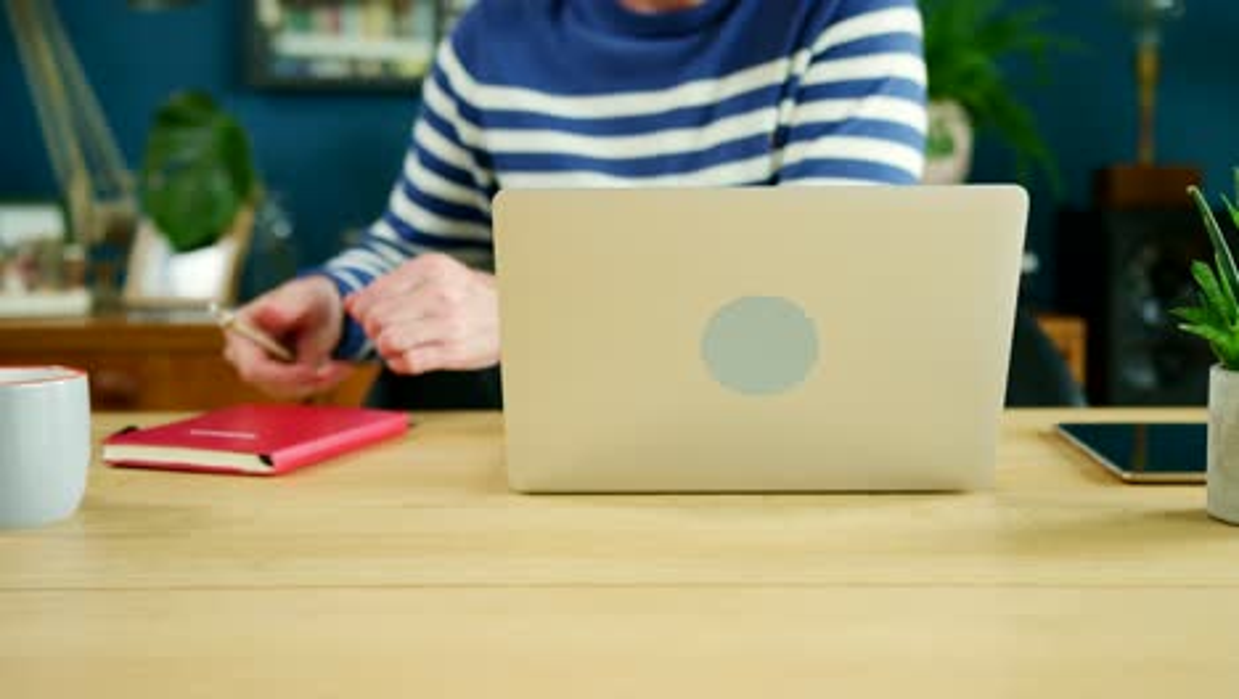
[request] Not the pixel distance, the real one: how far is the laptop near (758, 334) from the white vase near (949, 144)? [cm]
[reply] ~143.1 cm
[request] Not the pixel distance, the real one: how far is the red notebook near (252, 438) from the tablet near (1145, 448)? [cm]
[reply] ~58.0 cm
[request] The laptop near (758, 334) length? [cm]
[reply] ~29.3 cm
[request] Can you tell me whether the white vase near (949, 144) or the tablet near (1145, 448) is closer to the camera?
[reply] the tablet
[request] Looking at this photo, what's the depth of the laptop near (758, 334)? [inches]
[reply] ~45.5 in
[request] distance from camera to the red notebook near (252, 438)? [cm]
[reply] ~131.8 cm
